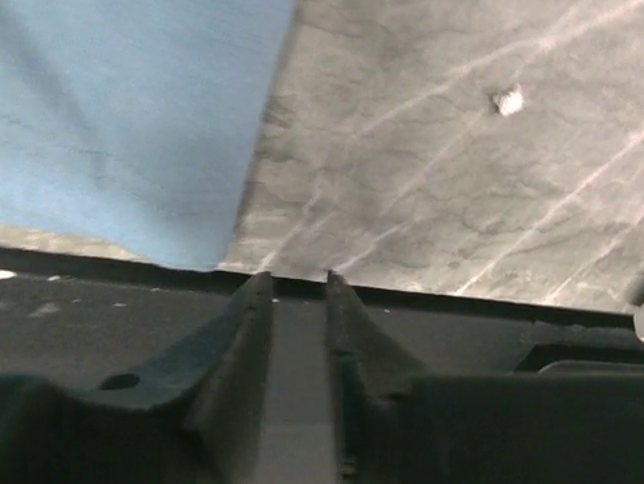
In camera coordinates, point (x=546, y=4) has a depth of thirteen centimetres.
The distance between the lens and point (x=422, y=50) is thirteen centimetres.
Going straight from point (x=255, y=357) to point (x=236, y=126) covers six centimetres.
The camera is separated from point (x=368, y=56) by thirteen centimetres.
